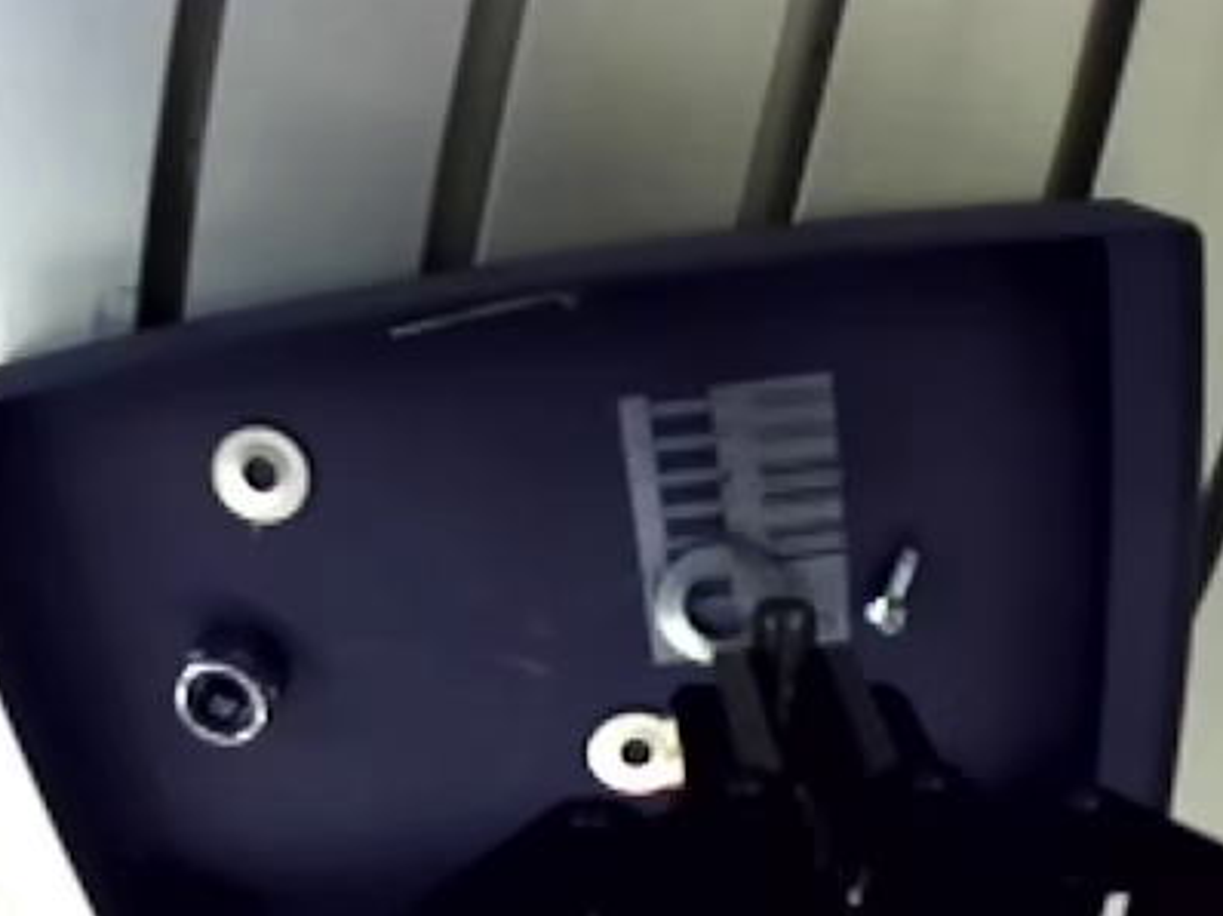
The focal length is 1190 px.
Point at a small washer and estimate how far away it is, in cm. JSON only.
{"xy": [256, 462], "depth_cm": 20.0}
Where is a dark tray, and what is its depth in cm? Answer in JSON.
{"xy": [994, 321], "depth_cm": 18.4}
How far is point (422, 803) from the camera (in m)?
0.230
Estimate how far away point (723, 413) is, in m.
0.193
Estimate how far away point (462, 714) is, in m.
0.220
